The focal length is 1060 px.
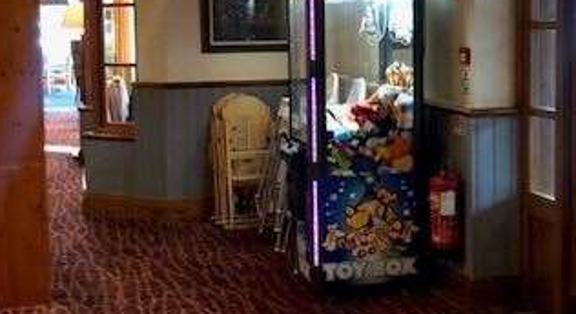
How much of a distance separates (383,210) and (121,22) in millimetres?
3375

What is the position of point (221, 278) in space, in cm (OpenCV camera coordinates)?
(-38, 70, 621)

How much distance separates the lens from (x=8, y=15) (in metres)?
5.34

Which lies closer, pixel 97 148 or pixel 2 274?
pixel 2 274

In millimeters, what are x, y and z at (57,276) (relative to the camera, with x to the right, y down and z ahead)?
(-1348, 698, 6293)

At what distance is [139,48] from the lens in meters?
8.05

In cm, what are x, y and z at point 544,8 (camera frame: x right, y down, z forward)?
(127, -74, 523)

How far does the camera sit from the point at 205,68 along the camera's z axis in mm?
8023

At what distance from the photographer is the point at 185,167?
26.3 ft

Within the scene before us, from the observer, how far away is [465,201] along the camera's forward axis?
5.55 metres

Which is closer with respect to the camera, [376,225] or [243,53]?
[376,225]

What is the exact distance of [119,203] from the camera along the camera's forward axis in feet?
26.8

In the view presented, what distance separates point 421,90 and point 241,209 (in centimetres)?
248

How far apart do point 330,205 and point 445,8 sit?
4.03 ft

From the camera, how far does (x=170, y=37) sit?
25.9 ft

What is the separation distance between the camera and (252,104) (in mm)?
7891

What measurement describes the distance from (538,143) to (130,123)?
3787mm

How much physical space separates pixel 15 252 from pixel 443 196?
2.23 meters

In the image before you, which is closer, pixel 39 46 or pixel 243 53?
pixel 39 46

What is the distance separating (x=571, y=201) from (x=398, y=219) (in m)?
1.08

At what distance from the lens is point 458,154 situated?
18.4ft
